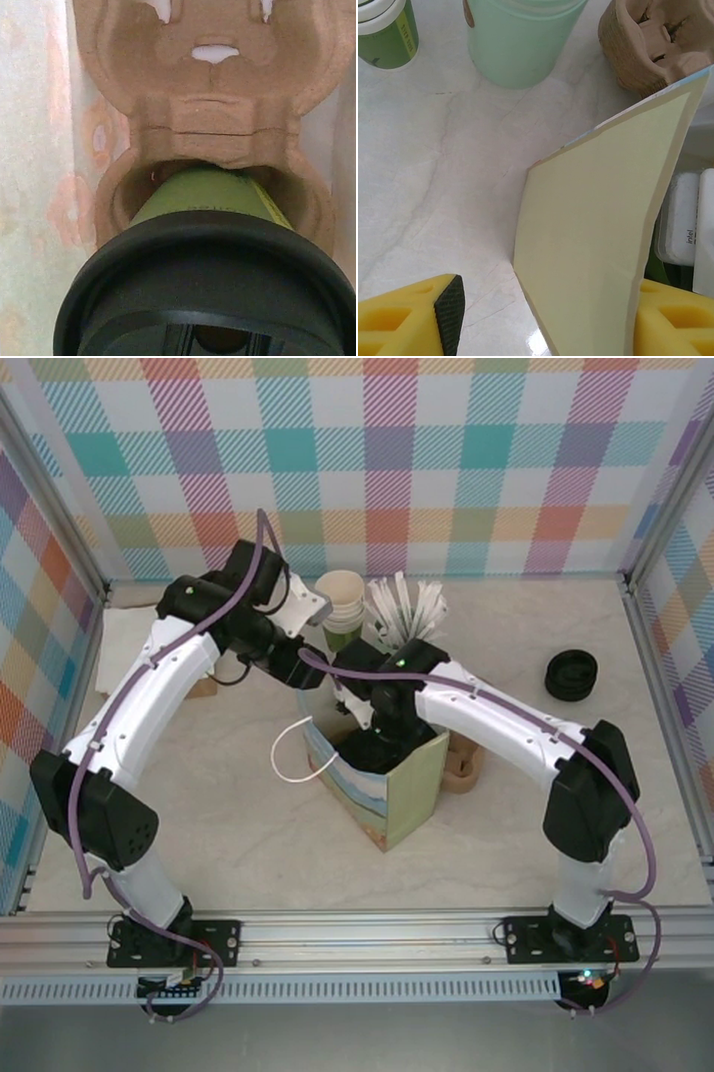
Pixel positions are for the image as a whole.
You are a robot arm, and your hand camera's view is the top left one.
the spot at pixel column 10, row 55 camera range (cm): 21.0
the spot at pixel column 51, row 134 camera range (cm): 21.7
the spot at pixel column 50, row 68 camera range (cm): 20.9
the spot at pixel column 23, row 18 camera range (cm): 20.4
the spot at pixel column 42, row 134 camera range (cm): 21.8
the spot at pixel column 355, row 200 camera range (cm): 19.9
